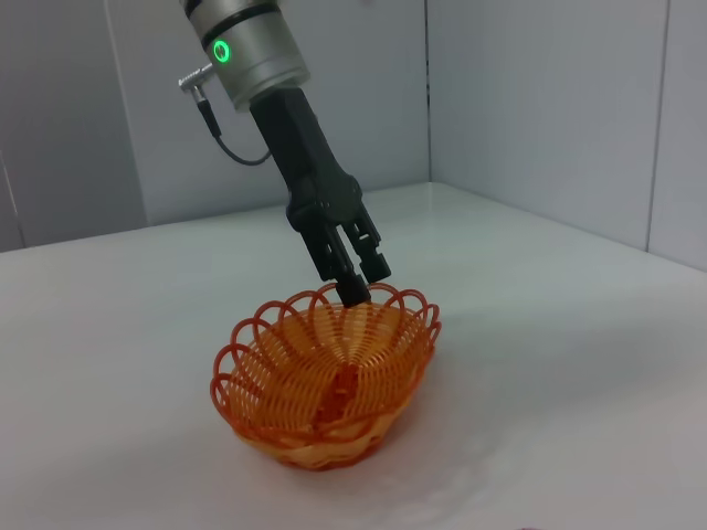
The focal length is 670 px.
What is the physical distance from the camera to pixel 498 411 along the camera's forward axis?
0.377 m

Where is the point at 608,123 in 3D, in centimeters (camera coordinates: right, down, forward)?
(23.2, -13.5, 63.3)

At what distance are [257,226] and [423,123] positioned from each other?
0.981 ft

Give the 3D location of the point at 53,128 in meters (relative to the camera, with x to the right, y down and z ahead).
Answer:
(-0.417, -0.188, 0.917)

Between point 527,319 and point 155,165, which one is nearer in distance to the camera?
point 527,319

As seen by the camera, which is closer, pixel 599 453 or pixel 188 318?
pixel 599 453

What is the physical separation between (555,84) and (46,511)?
59.0cm

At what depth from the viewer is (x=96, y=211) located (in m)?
0.970

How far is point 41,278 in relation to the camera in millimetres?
651

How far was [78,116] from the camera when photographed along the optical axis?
92.0 cm

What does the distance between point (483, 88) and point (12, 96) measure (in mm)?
612

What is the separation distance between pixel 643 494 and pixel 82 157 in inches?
33.63

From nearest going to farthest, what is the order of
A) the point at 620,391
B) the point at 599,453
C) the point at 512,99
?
the point at 599,453
the point at 620,391
the point at 512,99

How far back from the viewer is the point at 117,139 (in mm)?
941

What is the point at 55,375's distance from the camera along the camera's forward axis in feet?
1.494

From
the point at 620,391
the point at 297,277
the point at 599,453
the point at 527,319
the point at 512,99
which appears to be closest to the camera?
the point at 599,453

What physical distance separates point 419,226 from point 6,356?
42.2 cm

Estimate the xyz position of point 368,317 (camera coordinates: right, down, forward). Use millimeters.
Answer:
(5, 31, 412)

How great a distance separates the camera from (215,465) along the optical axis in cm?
34.7

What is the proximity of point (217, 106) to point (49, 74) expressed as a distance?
24.8 cm

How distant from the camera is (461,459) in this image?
0.338 metres

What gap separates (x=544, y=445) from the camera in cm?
34.5
